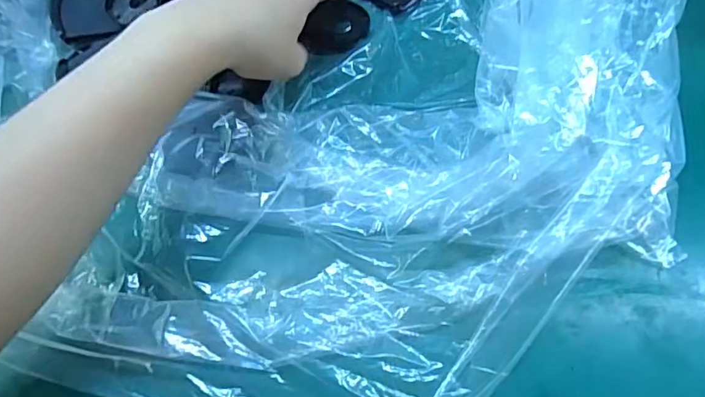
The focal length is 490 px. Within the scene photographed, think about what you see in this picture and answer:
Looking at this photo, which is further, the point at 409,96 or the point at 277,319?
the point at 409,96

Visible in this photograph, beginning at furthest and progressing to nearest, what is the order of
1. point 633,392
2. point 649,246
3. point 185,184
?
point 185,184 > point 649,246 > point 633,392

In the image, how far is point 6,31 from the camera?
399 mm

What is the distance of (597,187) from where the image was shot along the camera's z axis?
0.866ft

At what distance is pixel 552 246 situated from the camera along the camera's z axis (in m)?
0.270

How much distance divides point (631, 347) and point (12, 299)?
31.9 centimetres

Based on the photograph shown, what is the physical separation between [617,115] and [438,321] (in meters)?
0.160

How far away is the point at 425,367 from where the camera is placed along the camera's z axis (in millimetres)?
268

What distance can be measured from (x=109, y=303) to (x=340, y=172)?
16.0 cm

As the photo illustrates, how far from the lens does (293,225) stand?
29.7 cm

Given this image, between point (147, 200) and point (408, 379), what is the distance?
0.189m

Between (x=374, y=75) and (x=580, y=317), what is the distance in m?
0.219

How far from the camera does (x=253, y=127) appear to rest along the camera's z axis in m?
0.338

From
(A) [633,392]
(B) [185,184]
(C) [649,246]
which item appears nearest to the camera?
(A) [633,392]

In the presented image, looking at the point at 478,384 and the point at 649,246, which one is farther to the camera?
the point at 649,246

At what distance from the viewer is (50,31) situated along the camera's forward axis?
414mm

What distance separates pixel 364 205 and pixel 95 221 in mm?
148

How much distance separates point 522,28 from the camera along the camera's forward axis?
30.7 centimetres

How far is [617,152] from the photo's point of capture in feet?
0.888

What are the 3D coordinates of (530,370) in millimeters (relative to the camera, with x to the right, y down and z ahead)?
(96, 92, 264)

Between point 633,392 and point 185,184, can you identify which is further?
point 185,184

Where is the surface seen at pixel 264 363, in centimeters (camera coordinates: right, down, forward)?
(-4.6, 8.8, 27.2)

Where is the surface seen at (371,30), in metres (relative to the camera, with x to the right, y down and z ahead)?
(0.016, -0.138, 0.391)
